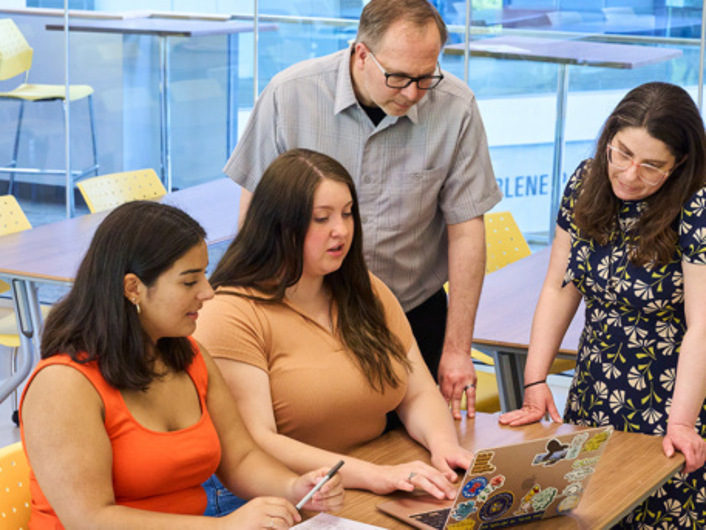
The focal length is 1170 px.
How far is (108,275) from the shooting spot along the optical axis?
76.0 inches

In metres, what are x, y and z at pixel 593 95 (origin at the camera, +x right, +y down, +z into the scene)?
(1.08, -0.76, 5.21)

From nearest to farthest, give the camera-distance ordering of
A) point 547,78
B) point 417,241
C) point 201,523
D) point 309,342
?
point 201,523 → point 309,342 → point 417,241 → point 547,78

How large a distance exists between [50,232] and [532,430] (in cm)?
271

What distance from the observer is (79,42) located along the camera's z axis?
6.05 metres

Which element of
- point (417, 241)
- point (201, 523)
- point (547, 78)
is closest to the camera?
point (201, 523)

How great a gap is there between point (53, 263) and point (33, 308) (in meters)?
0.26

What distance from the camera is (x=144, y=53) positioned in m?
5.97

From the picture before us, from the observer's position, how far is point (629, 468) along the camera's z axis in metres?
2.15

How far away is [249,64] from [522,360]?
3086 millimetres

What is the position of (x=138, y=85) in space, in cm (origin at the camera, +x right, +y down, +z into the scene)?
(-111, -92, 601)

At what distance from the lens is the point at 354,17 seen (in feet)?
18.2

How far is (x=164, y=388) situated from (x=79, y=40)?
4.40m

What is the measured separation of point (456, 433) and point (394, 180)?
0.67 m

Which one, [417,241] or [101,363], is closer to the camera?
[101,363]

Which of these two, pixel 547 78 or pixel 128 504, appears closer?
pixel 128 504

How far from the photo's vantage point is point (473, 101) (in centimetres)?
277

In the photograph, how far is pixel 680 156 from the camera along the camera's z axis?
223cm

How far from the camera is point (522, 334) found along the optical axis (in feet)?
10.1

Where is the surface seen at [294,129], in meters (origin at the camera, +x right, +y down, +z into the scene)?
(-0.14, -0.31, 2.69)

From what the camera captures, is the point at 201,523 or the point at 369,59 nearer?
the point at 201,523

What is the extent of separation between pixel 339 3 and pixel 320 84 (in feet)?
9.87

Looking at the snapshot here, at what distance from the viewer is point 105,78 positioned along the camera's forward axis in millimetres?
6065
